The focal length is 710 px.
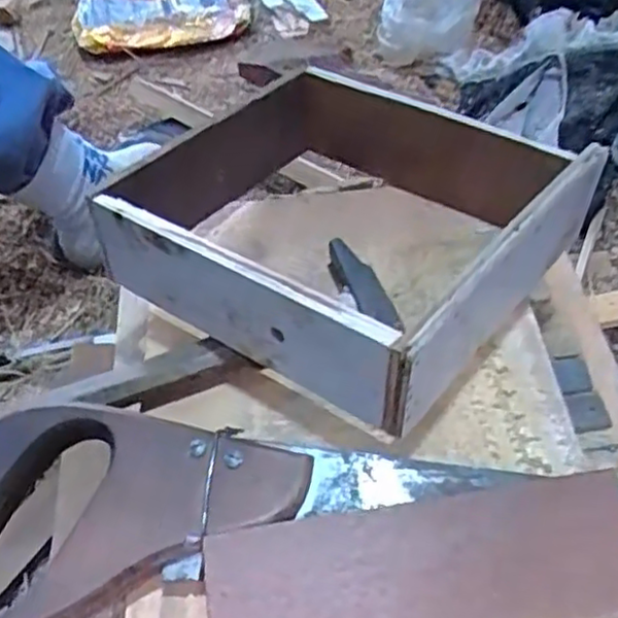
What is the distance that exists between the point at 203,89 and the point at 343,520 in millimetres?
937

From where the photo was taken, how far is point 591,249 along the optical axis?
0.765m

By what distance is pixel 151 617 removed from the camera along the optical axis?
0.875 ft

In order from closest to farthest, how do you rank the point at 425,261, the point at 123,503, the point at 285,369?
1. the point at 123,503
2. the point at 285,369
3. the point at 425,261

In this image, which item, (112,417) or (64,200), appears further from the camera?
(64,200)

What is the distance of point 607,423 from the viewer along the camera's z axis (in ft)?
1.186

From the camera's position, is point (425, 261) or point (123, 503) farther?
point (425, 261)

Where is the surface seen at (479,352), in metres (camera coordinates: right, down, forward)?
(0.079, 0.020, 0.330)

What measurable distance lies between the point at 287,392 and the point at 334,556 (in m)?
0.094

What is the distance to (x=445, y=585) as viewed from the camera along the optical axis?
0.832 ft

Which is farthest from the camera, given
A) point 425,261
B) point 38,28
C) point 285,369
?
point 38,28

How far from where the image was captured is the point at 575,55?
882 mm

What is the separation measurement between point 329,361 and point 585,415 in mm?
162

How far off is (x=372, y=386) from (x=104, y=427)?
112 mm

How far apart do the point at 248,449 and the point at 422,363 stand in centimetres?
8.0

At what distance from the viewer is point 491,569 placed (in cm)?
25.6

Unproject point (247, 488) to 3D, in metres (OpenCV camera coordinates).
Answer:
(-0.024, 0.070, 0.274)

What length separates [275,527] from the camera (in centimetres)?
26.0

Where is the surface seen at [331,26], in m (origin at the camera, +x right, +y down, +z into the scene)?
(0.036, -0.461, 1.195)

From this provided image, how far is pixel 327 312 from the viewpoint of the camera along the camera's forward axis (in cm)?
27.0

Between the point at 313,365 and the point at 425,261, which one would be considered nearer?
the point at 313,365

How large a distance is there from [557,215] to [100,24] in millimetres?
1083

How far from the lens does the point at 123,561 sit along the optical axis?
0.262 meters
